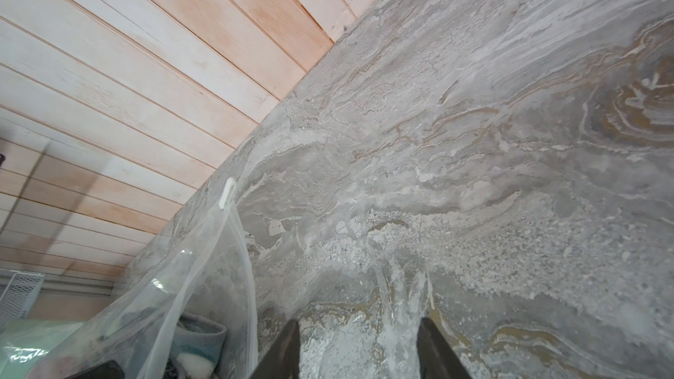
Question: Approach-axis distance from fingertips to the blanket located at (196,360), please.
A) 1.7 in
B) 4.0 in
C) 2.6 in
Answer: B

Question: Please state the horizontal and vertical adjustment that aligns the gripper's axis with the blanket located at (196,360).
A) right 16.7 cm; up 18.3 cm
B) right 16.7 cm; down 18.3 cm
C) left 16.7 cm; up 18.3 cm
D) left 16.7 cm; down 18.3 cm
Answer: D

